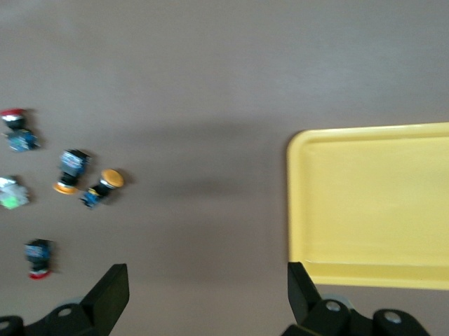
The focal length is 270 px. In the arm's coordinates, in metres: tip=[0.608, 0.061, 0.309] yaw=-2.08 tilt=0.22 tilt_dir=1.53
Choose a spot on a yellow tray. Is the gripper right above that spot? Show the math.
Yellow tray: at (368, 187)
Going straight down, the gripper lands at: (254, 165)
Error right in the image ≈ 0.187 m
Error up in the image ≈ -0.032 m
Image right, in the arm's axes = (cos(yaw), sin(yaw)) = (cos(-2.08), sin(-2.08)) = (-0.487, -0.873)
Image up, in the arm's axes = (-sin(yaw), cos(yaw)) = (0.873, -0.487)
Move = error right * image right + error up * image up = 0.187 * (-0.487, -0.873) + (-0.032) * (0.873, -0.487) = (-0.119, -0.148) m
Goal = tip + move = (0.608, 0.061) + (-0.119, -0.148) = (0.489, -0.087) m
Distance to move = sqrt((-0.119)^2 + (-0.148)^2) = 0.190 m
Lined up (within 0.02 m)? 0.190 >= 0.02, so no
